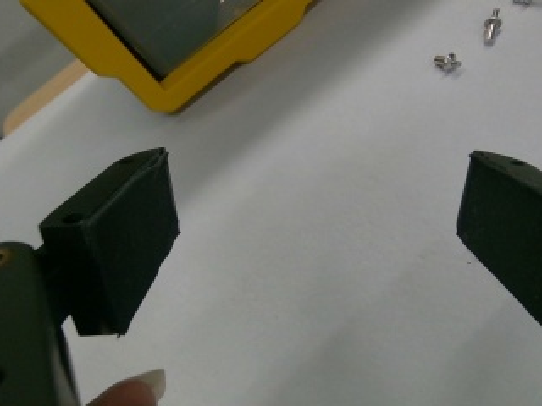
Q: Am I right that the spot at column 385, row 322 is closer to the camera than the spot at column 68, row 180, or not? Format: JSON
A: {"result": true}
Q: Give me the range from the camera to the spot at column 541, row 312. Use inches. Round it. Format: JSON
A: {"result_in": 3}
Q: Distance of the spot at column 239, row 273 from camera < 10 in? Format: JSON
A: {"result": true}
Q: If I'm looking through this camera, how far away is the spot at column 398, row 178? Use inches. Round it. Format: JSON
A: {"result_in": 7}
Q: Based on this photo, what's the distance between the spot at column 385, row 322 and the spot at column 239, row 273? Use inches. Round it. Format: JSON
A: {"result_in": 3}
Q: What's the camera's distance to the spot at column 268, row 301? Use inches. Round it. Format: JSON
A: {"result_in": 7}
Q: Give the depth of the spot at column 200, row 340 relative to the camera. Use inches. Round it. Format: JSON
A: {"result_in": 7}
